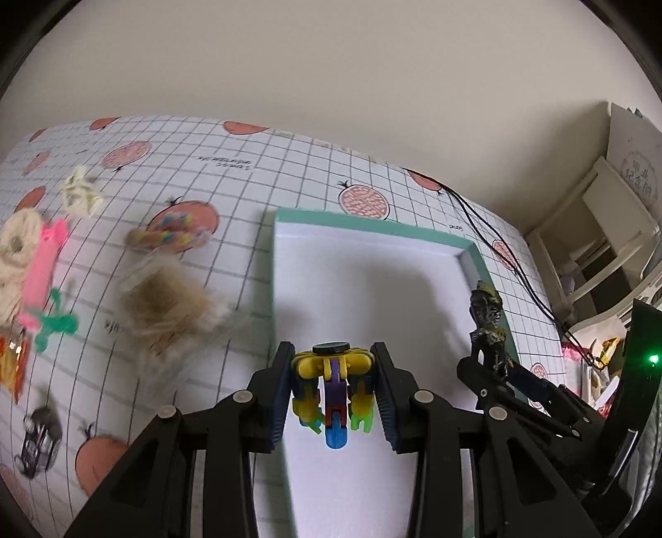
Input: Which is nearer in depth, pixel (x=255, y=324) or pixel (x=300, y=385)?
Output: Pixel (x=300, y=385)
Input: Looking at this photo, what's the depth of pixel (x=192, y=181), in centimetres?
Output: ~22.7 centimeters
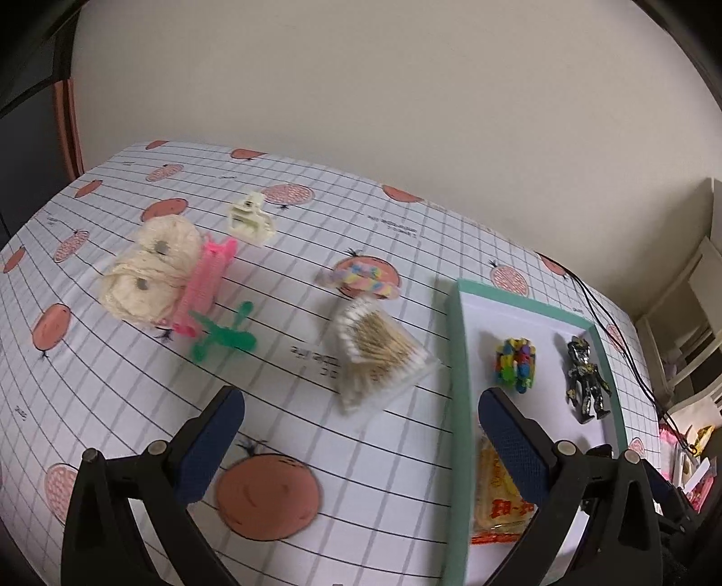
Input: Which is nearer in depth, pixel (x=461, y=98) or pixel (x=347, y=129)?
Output: Pixel (x=461, y=98)
Input: Looking at this photo, what's the depth of pixel (x=261, y=406), in centimetres?
Output: ~18.0 centimeters
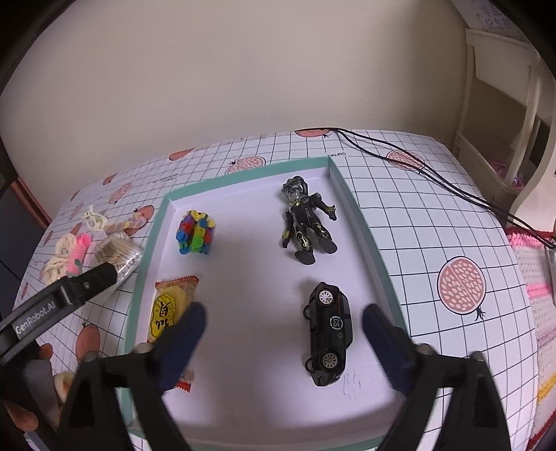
Input: Which is nearer in depth, pixel (x=348, y=138) or pixel (x=161, y=126)?
Output: Pixel (x=348, y=138)
Input: Looking at this photo, what's the depth of pixel (x=202, y=122), in centimetres?
Output: ~40.6 centimeters
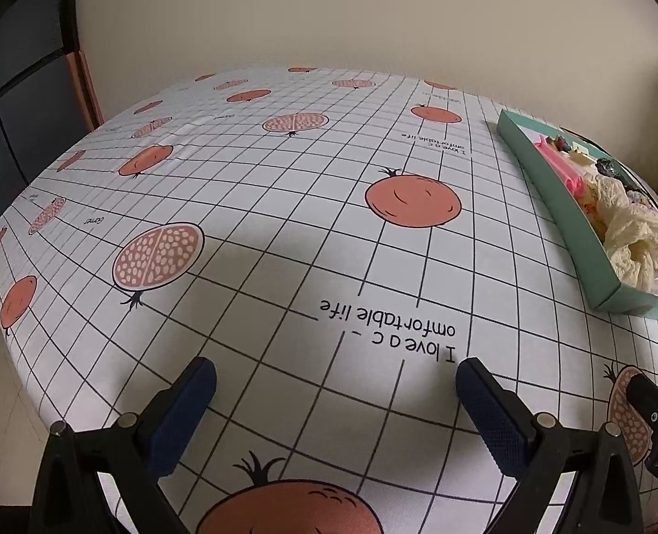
Input: Which is nearer in depth, pixel (x=329, y=77) or pixel (x=318, y=385)?
Output: Pixel (x=318, y=385)
Input: Looking at this photo, what's the depth of pixel (x=483, y=378), in centimetres?
Output: ~8.5 centimeters
